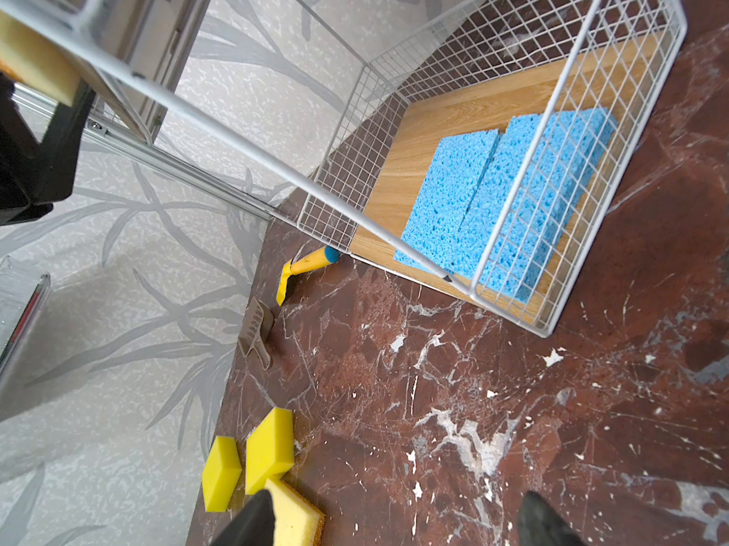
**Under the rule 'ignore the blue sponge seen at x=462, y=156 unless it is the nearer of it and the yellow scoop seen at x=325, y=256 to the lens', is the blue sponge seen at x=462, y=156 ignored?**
No

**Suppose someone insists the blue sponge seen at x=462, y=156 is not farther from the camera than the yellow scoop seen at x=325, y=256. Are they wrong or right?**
Right

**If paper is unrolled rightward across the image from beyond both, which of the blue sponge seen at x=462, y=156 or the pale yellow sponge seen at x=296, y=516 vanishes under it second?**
The blue sponge

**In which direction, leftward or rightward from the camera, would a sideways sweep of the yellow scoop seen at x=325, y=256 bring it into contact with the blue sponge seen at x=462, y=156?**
Rightward

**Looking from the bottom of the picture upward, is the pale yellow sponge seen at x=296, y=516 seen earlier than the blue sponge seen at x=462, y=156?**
Yes

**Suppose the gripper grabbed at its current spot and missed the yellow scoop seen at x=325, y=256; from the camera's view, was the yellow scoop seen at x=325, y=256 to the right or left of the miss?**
Left

